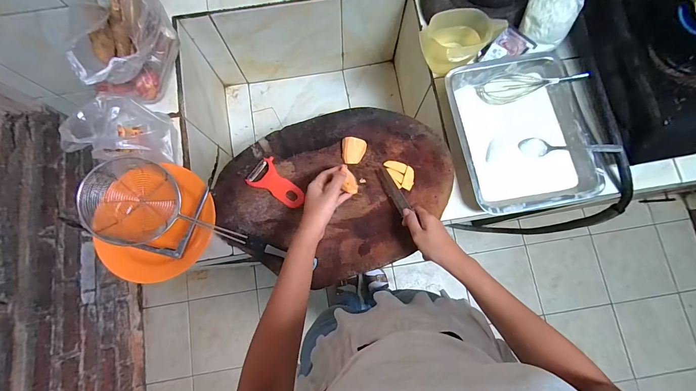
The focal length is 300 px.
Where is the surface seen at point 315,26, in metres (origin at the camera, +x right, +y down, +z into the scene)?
(-0.081, -0.420, 0.754)

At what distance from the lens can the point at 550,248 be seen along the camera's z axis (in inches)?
52.54

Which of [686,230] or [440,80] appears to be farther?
[686,230]

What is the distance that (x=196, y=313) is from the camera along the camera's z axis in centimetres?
125.8

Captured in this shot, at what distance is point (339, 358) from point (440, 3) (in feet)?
2.250

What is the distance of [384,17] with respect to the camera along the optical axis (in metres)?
0.763

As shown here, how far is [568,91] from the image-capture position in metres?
0.598

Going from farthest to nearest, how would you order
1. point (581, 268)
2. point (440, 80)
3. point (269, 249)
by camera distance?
point (581, 268), point (440, 80), point (269, 249)

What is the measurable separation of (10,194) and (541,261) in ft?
6.208

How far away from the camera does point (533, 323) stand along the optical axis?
0.384 m

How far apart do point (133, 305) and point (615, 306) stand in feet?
6.447

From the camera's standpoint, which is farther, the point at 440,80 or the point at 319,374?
the point at 440,80

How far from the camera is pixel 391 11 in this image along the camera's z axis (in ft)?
2.470

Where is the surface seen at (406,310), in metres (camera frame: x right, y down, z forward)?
(0.090, 0.176, 0.466)

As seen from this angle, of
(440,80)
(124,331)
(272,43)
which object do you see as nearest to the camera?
(440,80)

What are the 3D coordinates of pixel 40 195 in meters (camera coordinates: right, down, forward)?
(-0.918, -0.001, 0.908)

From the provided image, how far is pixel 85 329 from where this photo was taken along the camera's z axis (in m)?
0.979

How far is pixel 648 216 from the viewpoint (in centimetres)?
135.2

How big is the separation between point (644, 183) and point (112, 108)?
1.060m

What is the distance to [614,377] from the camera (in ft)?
4.052

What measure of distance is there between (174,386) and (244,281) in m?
0.471

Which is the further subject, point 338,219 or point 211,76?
point 211,76

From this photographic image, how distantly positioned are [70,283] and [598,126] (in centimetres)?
146.7
